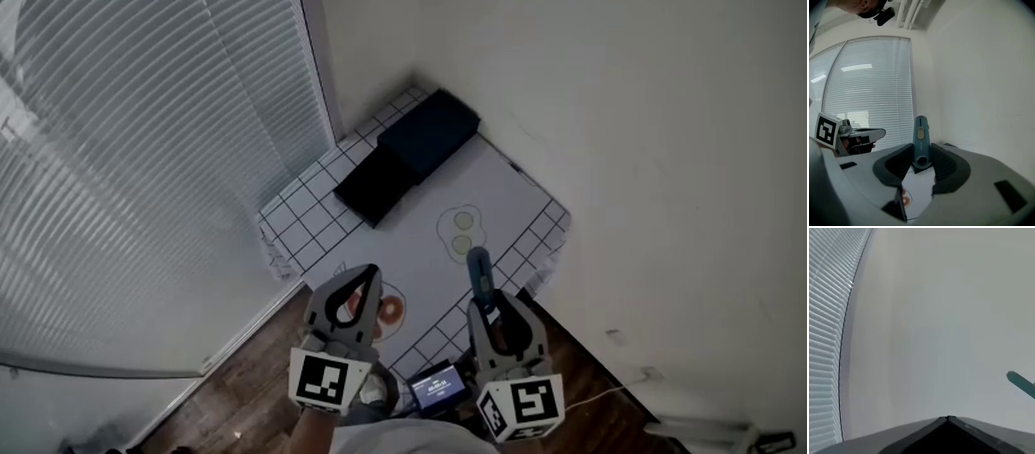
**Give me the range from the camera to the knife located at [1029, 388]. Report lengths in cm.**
13.1

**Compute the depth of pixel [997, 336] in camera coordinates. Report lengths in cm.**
55.1

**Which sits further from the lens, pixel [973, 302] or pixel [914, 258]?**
pixel [914, 258]

